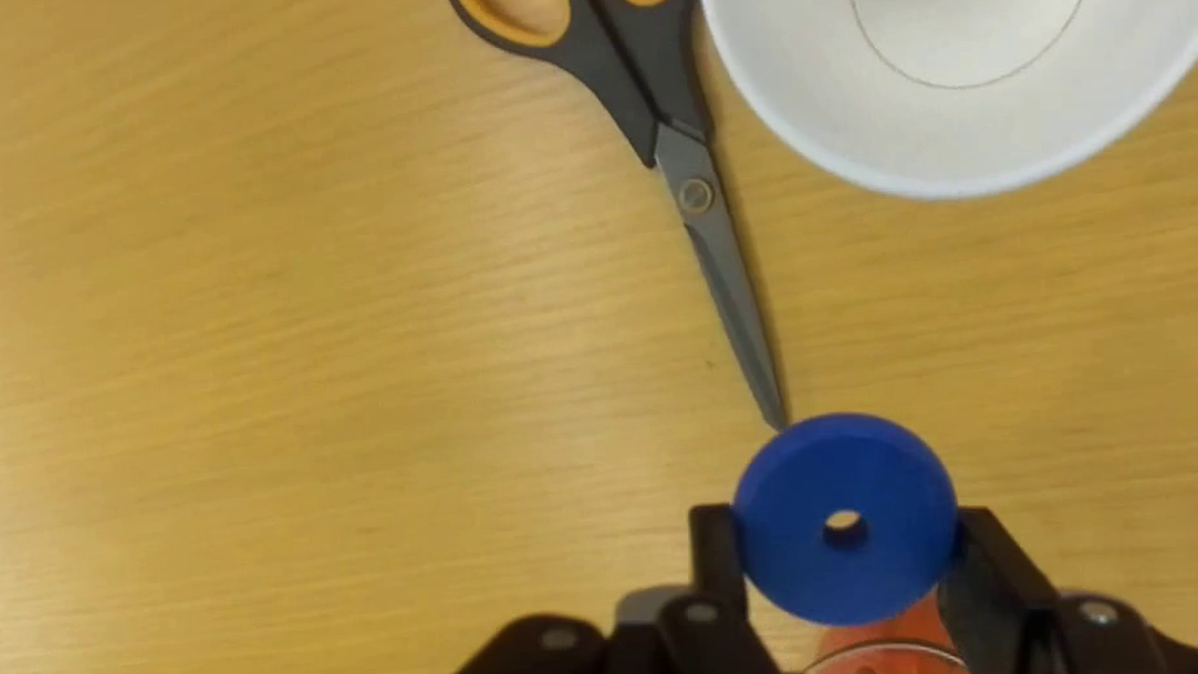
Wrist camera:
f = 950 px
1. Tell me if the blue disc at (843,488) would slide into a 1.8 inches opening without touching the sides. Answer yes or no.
yes
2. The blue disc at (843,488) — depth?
6.0 inches
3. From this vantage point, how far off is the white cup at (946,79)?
10.2 inches
